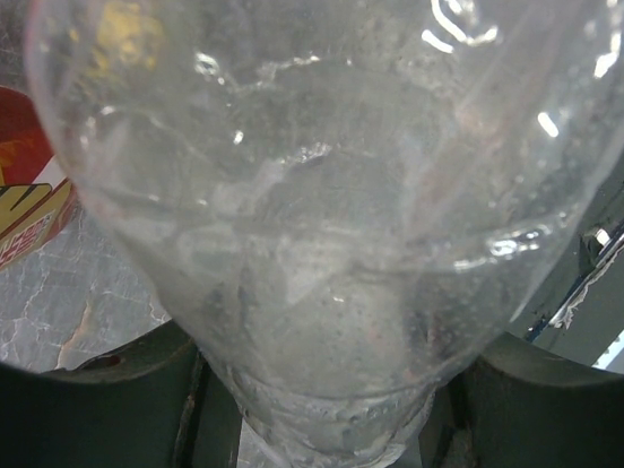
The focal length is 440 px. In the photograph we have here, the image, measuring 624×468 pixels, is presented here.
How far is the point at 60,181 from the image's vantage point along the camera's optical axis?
0.187 metres

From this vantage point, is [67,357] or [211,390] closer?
[211,390]

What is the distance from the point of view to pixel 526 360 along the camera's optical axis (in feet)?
0.239

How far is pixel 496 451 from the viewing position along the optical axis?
2.52 inches

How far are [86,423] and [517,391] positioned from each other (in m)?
0.052

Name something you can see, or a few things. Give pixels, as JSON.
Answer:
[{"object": "clear bottle", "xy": [341, 197]}]

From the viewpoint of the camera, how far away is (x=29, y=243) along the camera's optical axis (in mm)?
183

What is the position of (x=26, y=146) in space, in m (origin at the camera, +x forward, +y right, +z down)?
(0.174, -0.110, -0.034)

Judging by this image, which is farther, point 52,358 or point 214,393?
point 52,358

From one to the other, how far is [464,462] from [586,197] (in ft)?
0.813

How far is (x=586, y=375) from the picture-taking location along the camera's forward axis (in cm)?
6.0

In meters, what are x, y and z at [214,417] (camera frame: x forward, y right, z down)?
(0.101, -0.022, 0.041)

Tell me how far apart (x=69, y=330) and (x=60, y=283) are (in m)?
0.029

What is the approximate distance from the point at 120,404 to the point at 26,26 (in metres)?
0.221

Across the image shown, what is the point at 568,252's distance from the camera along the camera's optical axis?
0.272 meters

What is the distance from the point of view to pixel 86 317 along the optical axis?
25.7 cm

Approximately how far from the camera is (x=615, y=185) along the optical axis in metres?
0.261

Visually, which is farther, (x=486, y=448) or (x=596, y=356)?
(x=596, y=356)
